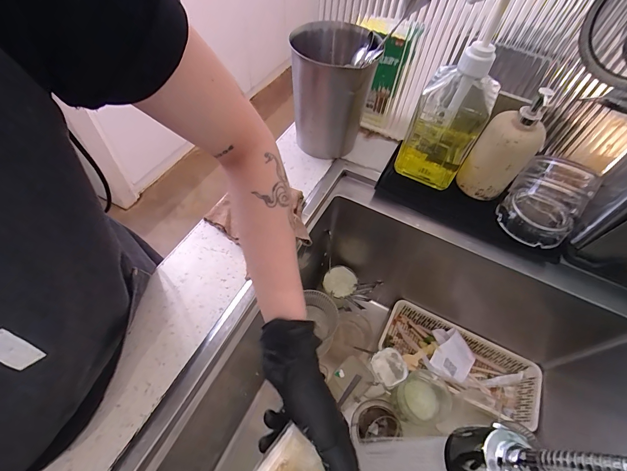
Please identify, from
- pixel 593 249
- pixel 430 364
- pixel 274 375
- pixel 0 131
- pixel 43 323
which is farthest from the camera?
pixel 430 364

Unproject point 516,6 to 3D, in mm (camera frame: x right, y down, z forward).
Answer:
(265, -299, 415)

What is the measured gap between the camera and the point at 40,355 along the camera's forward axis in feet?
0.738

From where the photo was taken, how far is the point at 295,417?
271mm

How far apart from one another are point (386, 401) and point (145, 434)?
1.502ft

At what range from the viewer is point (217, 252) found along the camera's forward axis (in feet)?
1.511

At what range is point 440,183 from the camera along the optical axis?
1.794 feet

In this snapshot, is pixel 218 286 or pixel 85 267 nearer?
pixel 85 267

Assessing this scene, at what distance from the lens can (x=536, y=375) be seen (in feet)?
2.031

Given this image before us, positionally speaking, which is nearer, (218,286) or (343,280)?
(218,286)

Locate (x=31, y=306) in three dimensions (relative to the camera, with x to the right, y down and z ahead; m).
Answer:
(-0.181, 0.045, 0.204)

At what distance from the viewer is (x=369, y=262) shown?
0.684m

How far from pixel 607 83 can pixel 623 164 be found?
0.434ft

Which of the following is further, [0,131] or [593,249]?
[593,249]

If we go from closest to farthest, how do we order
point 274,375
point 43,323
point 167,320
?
1. point 43,323
2. point 274,375
3. point 167,320

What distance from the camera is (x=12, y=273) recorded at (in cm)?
18.5

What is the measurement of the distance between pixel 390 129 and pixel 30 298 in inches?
23.62

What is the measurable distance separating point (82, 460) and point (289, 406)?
22.4cm

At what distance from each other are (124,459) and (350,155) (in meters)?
0.529

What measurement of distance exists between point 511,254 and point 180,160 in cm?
149.0

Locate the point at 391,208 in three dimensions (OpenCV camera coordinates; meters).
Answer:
(0.134, -0.047, 0.547)

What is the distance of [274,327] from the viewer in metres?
0.294

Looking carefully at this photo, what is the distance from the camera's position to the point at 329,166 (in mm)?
577
